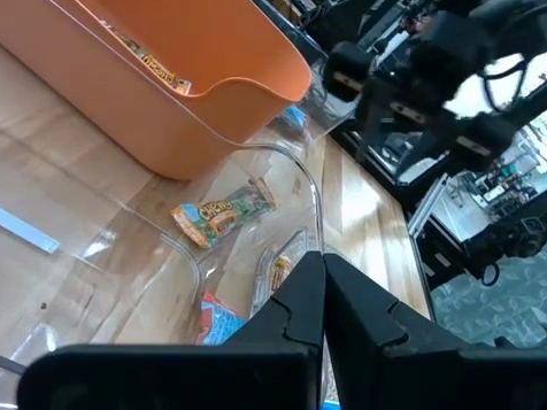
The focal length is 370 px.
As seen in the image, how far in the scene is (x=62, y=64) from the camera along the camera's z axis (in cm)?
25.7

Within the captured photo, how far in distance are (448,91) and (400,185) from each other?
1.416 ft

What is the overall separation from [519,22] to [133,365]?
1.294 ft

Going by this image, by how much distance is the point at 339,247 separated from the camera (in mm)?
439

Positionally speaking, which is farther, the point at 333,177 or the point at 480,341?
the point at 480,341

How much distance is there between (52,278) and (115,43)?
5.60 inches

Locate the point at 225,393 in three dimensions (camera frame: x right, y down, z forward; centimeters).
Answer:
(-0.4, 1.8, 3.5)

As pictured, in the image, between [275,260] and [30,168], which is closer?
[30,168]

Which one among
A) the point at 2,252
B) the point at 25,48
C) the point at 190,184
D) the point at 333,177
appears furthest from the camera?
the point at 333,177

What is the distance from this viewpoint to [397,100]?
0.34 metres

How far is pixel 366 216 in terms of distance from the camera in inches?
22.41

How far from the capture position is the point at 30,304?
0.589 feet

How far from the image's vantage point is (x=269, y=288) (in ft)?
0.90

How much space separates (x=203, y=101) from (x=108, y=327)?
14.5cm

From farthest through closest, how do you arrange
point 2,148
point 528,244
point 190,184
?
point 528,244
point 190,184
point 2,148

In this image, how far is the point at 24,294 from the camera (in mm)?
181

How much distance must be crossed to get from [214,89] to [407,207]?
59.7 cm

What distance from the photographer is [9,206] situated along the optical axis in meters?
0.20

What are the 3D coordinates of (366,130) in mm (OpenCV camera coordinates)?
(87, -70, 344)

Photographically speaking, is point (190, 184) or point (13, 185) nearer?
point (13, 185)

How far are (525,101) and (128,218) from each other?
0.64 meters

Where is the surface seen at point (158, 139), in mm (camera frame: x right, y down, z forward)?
(-82, -47, 271)

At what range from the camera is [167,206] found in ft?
0.94
